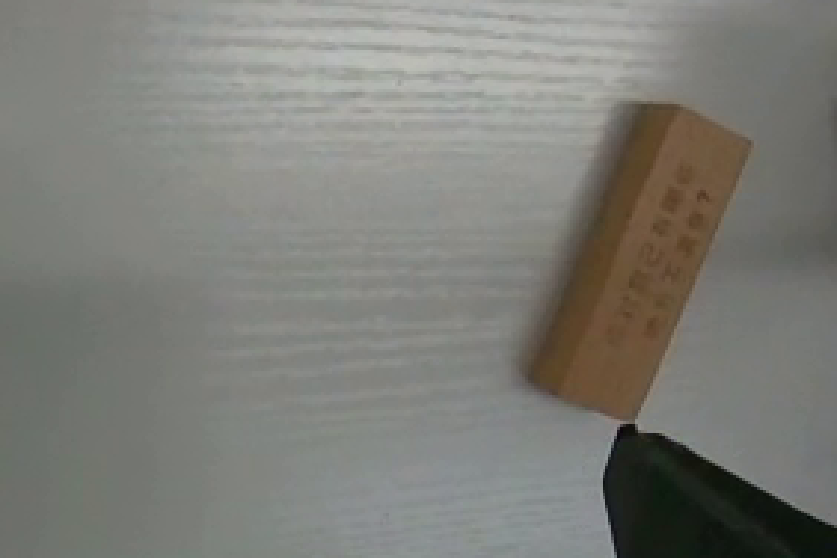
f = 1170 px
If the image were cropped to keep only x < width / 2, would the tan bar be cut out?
Yes
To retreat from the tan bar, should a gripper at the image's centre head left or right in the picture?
Left
